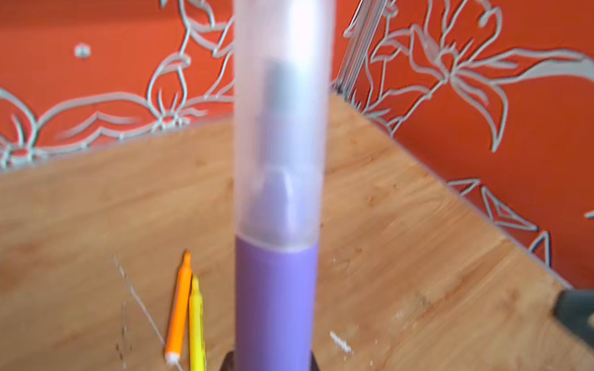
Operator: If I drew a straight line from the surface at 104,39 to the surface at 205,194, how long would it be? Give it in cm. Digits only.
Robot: 25.0
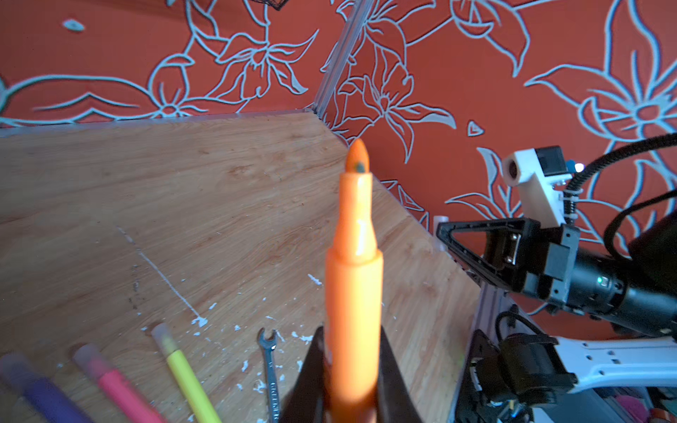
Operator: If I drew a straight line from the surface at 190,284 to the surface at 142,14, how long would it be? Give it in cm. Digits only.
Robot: 39.9
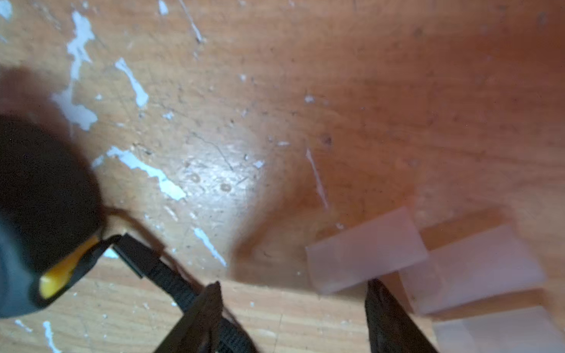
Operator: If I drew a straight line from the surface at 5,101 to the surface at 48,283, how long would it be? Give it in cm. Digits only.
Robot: 6.4
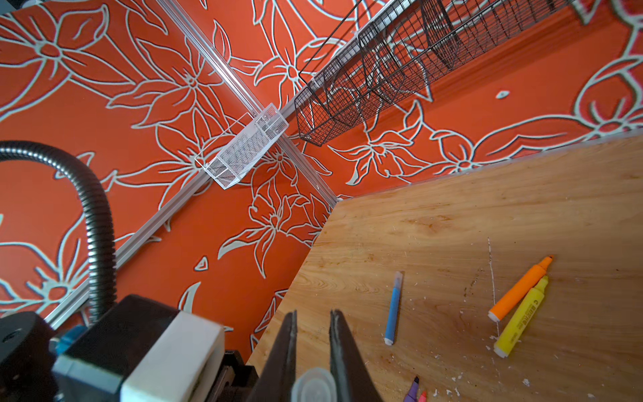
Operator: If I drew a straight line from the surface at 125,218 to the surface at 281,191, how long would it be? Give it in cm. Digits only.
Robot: 45.5
